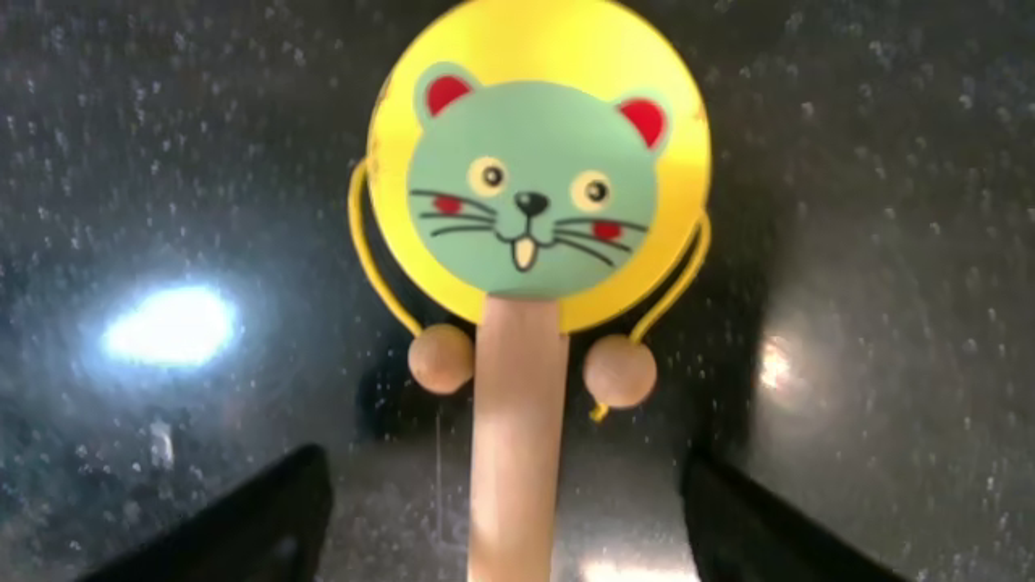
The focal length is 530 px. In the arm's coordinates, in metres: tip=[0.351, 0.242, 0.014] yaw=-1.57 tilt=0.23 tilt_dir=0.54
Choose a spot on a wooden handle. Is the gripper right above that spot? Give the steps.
Wooden handle: at (510, 437)
Going straight down, the gripper lands at: (516, 458)
Error right in the image: about 0.001 m
Error up in the image: about 0.013 m
Image right, in the arm's axes = (cos(yaw), sin(yaw)) = (cos(-1.57), sin(-1.57)) = (0.001, -1.000)
Image up, in the arm's axes = (-sin(yaw), cos(yaw)) = (1.000, 0.001)
Move = error right * image right + error up * image up = 0.001 * (0.001, -1.000) + 0.013 * (1.000, 0.001) = (0.013, -0.001) m
New position = tip + move = (0.351, 0.242) + (0.013, -0.001) = (0.364, 0.241) m
Length of the move = sqrt(0.013^2 + (-0.001)^2) = 0.013 m
Lined up (within 0.02 m)? 0.013 < 0.02, so yes
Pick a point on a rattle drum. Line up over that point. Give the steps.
Rattle drum: at (534, 170)
Going straight down, the gripper lands at: (516, 458)
Error right in the image: about 0.003 m
Error up in the image: about 0.054 m
Image right, in the arm's axes = (cos(yaw), sin(yaw)) = (cos(-1.57), sin(-1.57)) = (0.001, -1.000)
Image up, in the arm's axes = (-sin(yaw), cos(yaw)) = (1.000, 0.001)
Move = error right * image right + error up * image up = 0.003 * (0.001, -1.000) + 0.054 * (1.000, 0.001) = (0.054, -0.003) m
New position = tip + move = (0.351, 0.242) + (0.054, -0.003) = (0.405, 0.239) m
Length of the move = sqrt(0.054^2 + (-0.003)^2) = 0.054 m
Lined up to begin with (within 0.02 m)? 0.054 >= 0.02, so no
